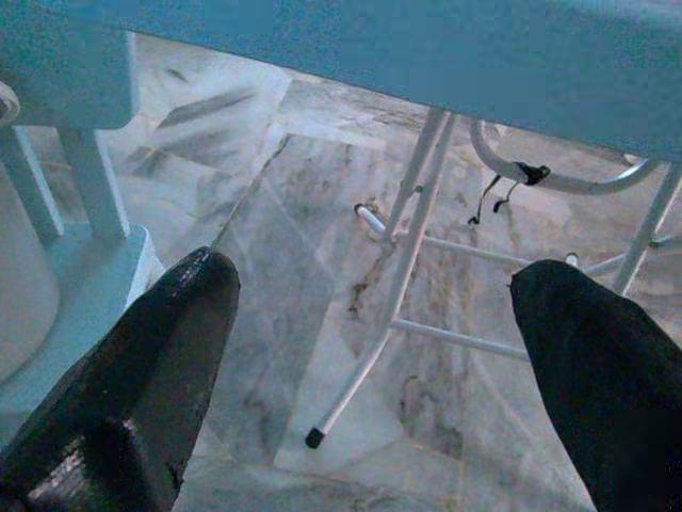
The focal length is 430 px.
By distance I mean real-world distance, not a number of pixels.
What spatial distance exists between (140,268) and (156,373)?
0.596 m

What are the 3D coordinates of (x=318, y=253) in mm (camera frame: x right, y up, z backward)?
(-57, -2, -1016)

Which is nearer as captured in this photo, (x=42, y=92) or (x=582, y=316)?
(x=582, y=316)

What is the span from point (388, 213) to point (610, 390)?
1.065 metres

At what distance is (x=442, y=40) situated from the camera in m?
0.130

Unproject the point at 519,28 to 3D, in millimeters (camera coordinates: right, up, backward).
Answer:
(51, 64, -122)

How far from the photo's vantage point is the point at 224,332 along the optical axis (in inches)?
3.71

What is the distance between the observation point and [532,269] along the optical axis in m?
0.096

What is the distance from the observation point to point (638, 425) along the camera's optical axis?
63mm

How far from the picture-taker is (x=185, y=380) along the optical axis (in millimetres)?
71

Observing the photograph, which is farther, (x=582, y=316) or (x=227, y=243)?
(x=227, y=243)

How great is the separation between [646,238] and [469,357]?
1.298ft

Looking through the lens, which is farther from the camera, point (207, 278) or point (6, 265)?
point (6, 265)

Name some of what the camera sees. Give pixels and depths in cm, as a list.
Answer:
- white table legs (411, 234): 69.1 cm

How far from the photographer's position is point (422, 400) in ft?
2.689

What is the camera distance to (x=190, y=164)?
1165 millimetres

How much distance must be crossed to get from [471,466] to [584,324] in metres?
0.789

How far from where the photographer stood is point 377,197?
1.158 m
